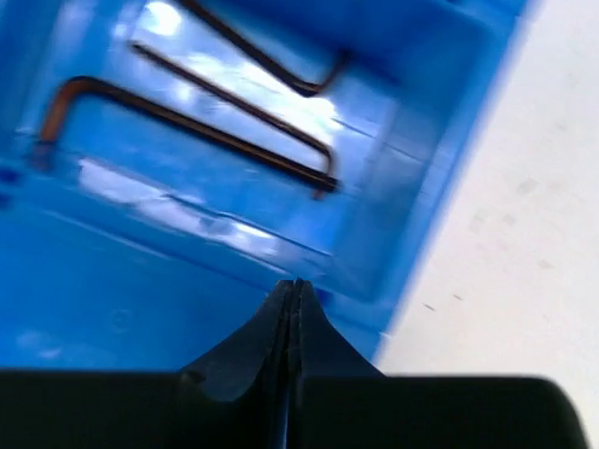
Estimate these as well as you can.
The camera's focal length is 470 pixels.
<question>the spot at (x=191, y=298) or the spot at (x=248, y=290) nearer to camera</question>
<answer>The spot at (x=248, y=290).</answer>
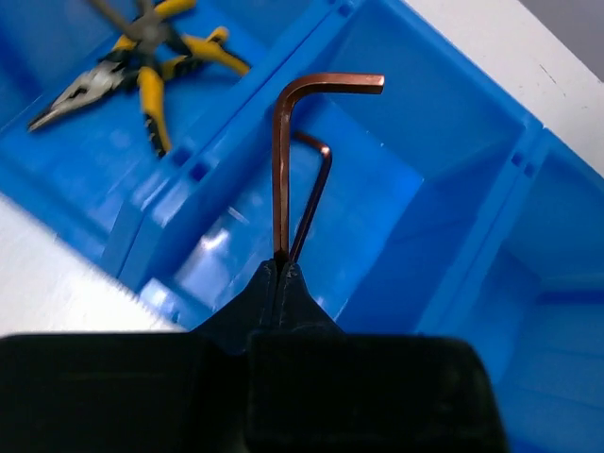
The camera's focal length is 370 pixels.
<question>the spot at (x=601, y=261) or the spot at (x=50, y=216) nearer to camera</question>
<answer>The spot at (x=50, y=216).</answer>
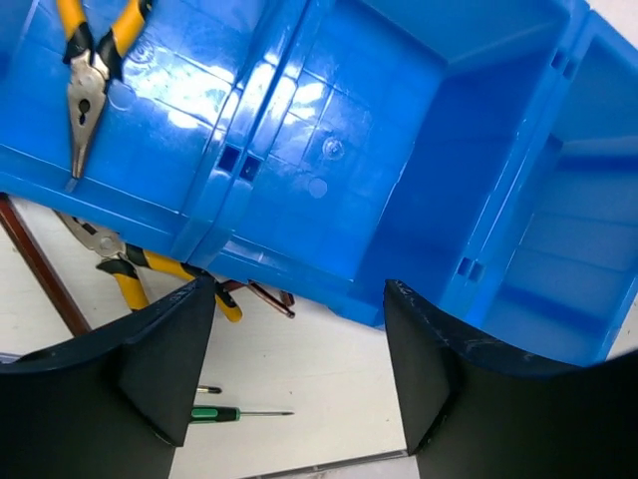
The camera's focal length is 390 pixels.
<question>the spot at (x=346, y=254) or the spot at (x=202, y=154) nearer to camera</question>
<answer>The spot at (x=202, y=154).</answer>
